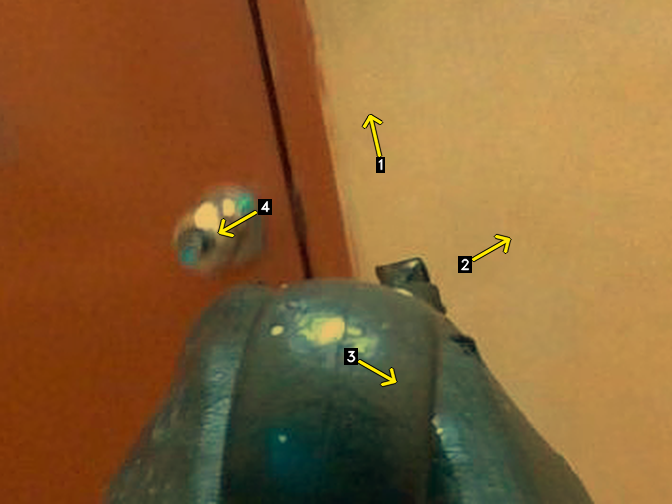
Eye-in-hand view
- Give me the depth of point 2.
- about 50.2 cm
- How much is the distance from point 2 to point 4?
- about 19.2 cm
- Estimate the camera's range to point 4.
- about 53.3 cm
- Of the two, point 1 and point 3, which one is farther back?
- point 1
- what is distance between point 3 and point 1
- about 47.5 cm
